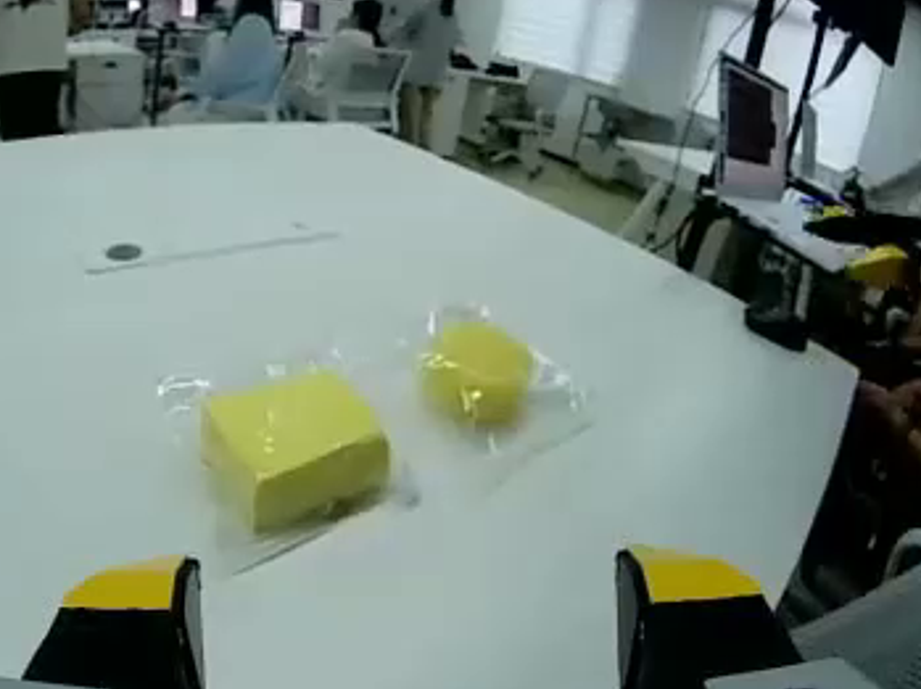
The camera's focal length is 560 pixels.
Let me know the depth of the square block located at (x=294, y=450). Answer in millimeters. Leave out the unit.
274
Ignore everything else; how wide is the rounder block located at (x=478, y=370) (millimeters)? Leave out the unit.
79
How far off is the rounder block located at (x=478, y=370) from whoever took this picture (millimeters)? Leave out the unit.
374
